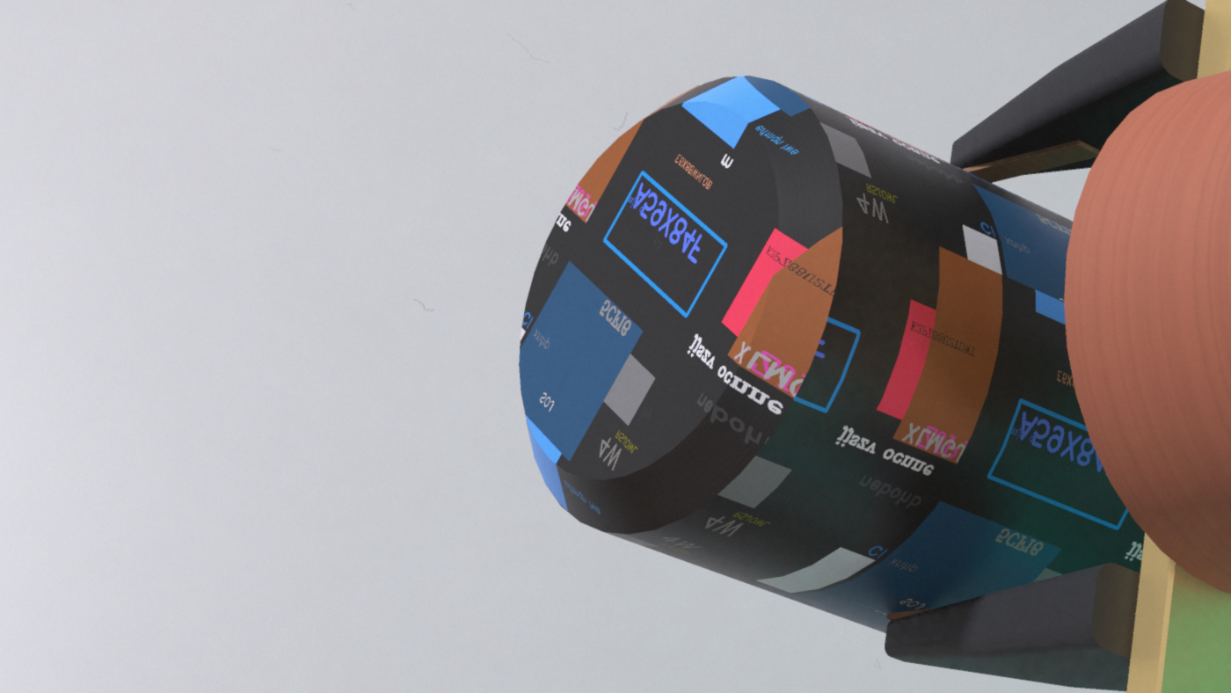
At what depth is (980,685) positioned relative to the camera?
1.311m

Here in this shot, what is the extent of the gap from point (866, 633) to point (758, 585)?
0.816 m

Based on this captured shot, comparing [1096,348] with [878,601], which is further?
[878,601]

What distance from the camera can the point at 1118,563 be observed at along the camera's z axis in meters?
0.510

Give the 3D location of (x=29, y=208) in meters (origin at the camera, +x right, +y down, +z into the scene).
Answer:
(-0.226, -0.053, 1.377)

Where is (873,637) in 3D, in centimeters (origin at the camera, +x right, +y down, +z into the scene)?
(9.5, 10.7, 131.7)

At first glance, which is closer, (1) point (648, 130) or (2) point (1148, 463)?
(2) point (1148, 463)

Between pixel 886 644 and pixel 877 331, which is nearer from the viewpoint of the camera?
pixel 877 331

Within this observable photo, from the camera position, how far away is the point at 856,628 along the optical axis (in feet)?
4.326

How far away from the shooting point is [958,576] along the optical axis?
501 mm

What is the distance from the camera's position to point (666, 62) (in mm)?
1407

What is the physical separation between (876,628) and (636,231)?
0.071 m

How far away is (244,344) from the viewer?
1357 millimetres

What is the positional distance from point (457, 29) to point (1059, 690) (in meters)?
0.352

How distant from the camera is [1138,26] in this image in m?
0.488

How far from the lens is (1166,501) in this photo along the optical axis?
0.449 metres
